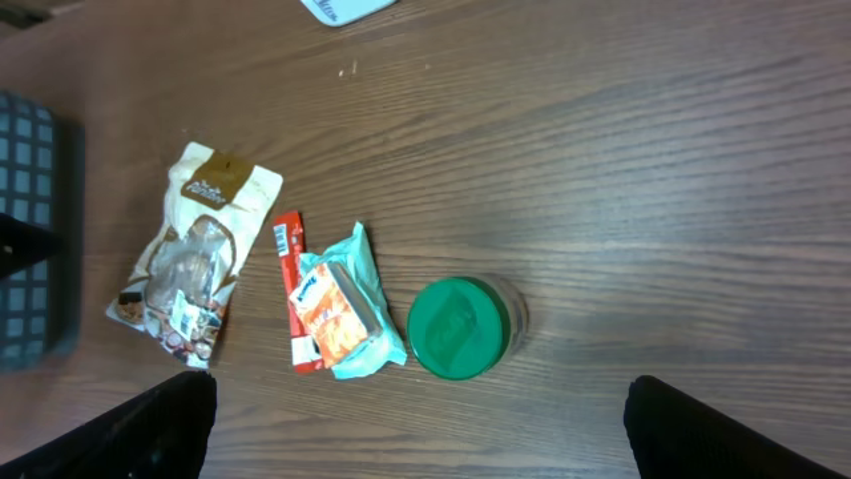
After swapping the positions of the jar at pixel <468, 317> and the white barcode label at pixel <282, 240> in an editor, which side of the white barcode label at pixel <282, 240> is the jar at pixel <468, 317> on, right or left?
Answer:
Left
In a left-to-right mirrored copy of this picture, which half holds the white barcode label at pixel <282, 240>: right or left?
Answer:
Right
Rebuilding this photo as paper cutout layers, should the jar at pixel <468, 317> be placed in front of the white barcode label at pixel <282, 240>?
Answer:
Yes
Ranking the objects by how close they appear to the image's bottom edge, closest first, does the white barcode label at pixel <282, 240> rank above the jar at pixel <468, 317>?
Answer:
No
